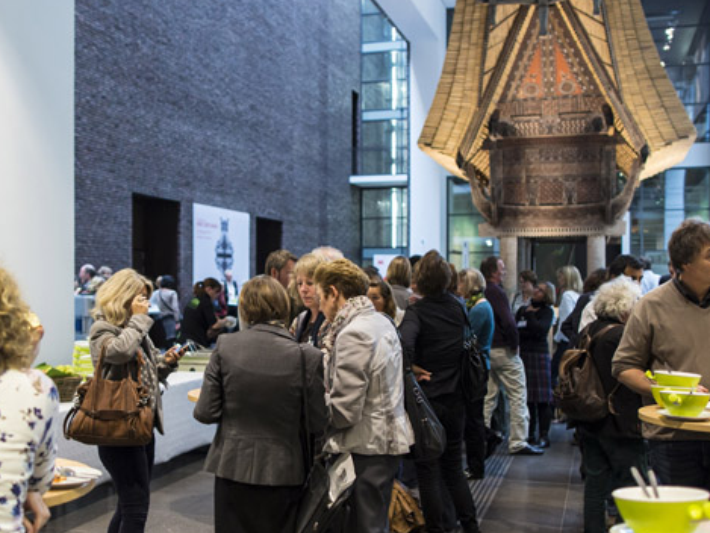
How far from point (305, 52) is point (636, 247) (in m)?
9.11

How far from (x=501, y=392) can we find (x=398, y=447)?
454 centimetres

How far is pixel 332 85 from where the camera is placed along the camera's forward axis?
23608 mm

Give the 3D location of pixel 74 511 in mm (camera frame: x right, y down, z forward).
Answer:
(-1816, 1585, 5665)

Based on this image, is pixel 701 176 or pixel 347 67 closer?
pixel 701 176

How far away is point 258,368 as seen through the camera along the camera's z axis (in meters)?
3.30

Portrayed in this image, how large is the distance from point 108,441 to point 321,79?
19.8 metres

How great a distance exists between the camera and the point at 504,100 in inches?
377

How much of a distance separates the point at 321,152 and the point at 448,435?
61.4 ft

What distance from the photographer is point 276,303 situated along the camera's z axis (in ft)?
11.2

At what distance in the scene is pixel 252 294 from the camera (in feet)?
11.1

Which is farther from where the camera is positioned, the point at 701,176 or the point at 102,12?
the point at 701,176

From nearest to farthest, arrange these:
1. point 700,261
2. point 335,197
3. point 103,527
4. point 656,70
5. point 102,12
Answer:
1. point 700,261
2. point 103,527
3. point 656,70
4. point 102,12
5. point 335,197

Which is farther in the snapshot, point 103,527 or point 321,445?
point 103,527

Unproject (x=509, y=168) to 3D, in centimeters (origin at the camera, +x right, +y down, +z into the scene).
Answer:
(164, -104, 952)

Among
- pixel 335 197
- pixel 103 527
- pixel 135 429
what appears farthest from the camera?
pixel 335 197

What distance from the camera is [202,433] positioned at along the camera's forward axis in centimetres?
726

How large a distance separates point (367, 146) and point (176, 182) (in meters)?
11.3

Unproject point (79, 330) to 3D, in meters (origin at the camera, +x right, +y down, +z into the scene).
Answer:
(-3.73, 0.87, 11.79)

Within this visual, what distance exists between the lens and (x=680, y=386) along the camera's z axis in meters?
2.96

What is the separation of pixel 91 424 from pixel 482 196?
669 centimetres

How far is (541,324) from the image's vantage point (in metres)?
7.96

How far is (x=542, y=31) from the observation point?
864 centimetres
